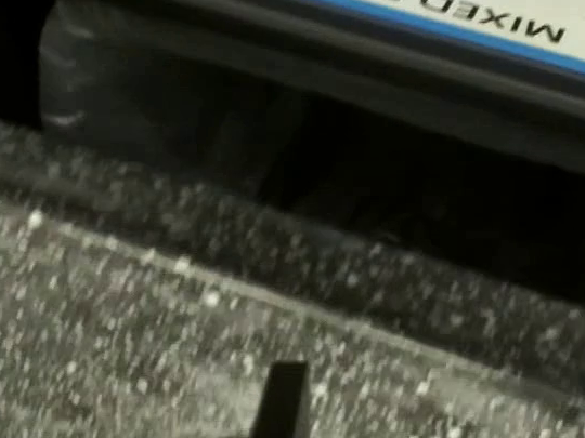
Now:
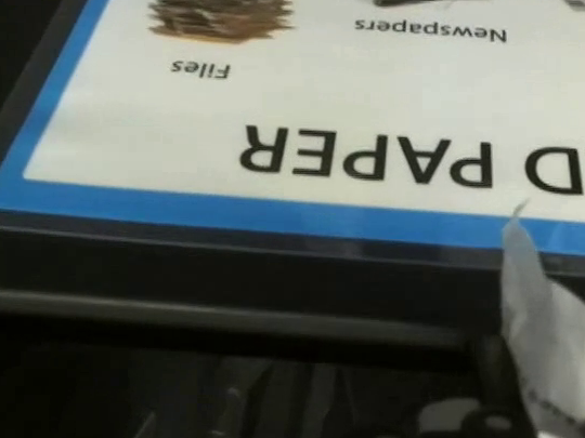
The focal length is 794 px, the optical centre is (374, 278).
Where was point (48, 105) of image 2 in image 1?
out of view
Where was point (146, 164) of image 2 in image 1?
out of view
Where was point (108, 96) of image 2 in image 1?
out of view
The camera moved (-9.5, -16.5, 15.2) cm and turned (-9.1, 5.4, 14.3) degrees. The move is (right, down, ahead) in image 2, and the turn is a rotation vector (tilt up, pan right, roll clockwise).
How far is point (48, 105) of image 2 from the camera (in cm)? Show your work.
Match in image 1: out of view, so can't triangulate
Estimated depth ≈ 22.0 cm
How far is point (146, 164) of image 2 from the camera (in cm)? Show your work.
Match in image 1: out of view, so can't triangulate
Estimated depth ≈ 20.7 cm
